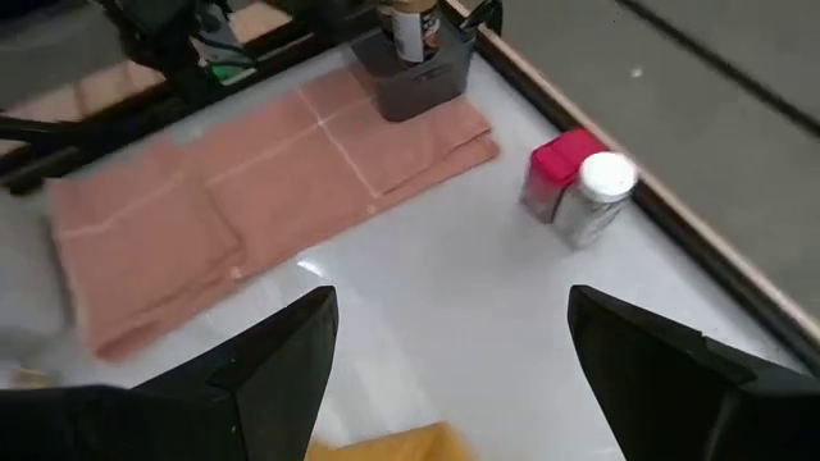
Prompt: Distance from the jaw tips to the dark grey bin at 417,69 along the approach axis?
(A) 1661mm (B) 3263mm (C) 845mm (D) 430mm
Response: (D)

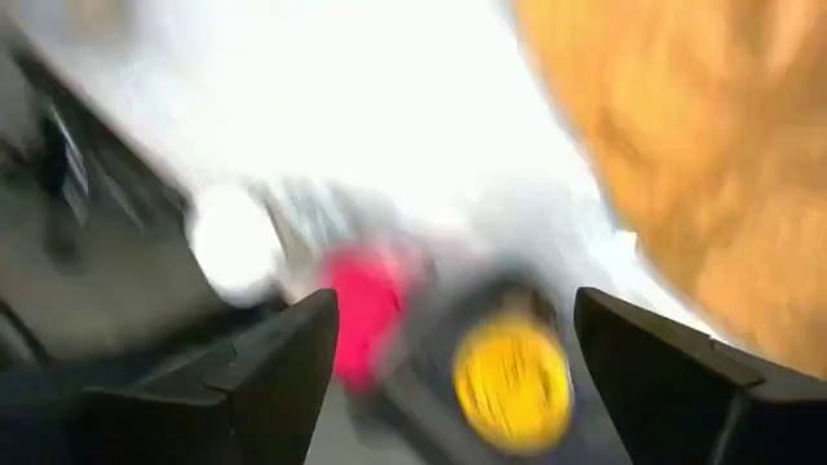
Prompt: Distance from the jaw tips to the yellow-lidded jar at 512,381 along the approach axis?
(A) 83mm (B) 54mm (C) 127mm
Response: (B)

